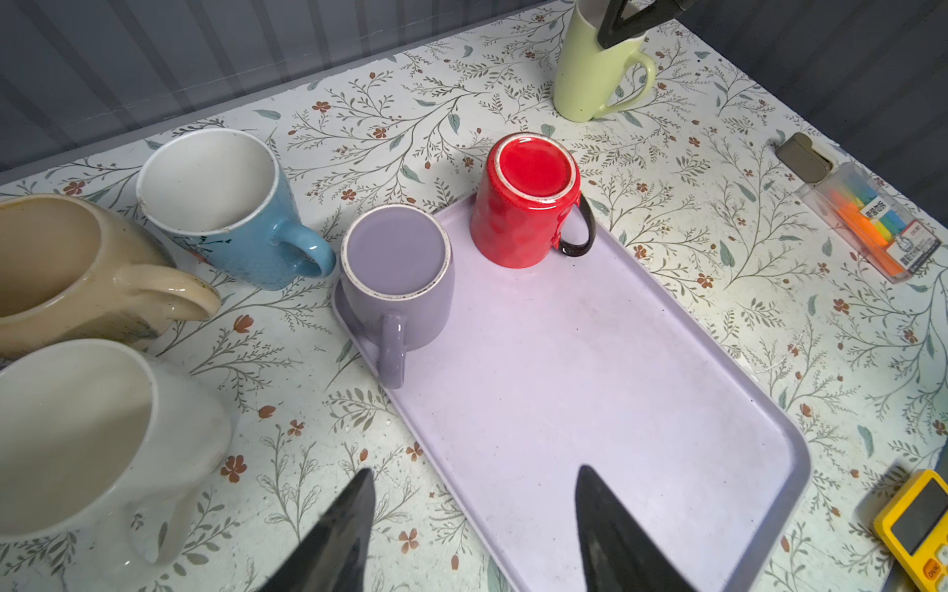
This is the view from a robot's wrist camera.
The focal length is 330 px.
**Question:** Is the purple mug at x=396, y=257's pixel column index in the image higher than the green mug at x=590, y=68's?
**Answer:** no

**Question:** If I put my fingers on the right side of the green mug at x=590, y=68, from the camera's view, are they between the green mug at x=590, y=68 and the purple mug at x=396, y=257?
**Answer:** no

